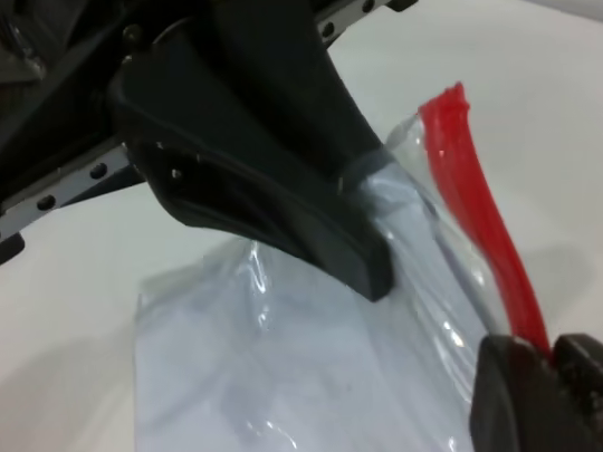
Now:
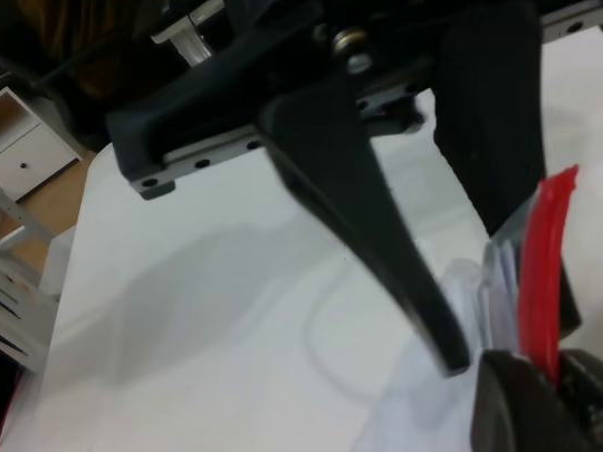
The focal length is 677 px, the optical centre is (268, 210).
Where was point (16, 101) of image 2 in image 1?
out of view
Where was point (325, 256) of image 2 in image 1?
[139, 336]
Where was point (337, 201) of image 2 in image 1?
moved
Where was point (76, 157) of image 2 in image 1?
out of view
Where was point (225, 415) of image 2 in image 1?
out of view
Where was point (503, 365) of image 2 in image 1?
on the gripper
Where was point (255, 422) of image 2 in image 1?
out of view
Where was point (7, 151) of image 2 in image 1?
out of view
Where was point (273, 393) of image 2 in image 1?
out of view
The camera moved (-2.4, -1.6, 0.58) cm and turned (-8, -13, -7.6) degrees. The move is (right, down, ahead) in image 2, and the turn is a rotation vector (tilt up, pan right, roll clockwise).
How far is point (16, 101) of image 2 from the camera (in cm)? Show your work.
In image 1: out of view, so can't triangulate
Depth by eye ≈ 322.4 cm
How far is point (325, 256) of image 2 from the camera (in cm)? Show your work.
In image 1: (139, 336)
Lens distortion: small
With the camera's turn undone = (139, 336) rotated by (8, 13, 7.6) degrees = (286, 231)
Parallax in x = 286 − 325 = -39 px
Pixels from centre = 286 − 268 = 18 px
Depth = (focal length × move right − pixels from centre × move ahead) ÷ parallax = (677 × (-2.4) − 18 × 0.58) ÷ (-39) = (-1624.8 − 10.44) ÷ (-39) = -1635.24 ÷ (-39) = 41.9 cm
